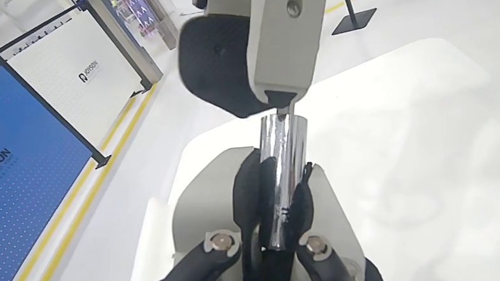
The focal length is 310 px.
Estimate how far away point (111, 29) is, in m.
3.491
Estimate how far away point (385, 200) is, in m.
0.384
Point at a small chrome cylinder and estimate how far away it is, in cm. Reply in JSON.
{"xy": [282, 131], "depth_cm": 11.6}
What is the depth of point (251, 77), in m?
0.106
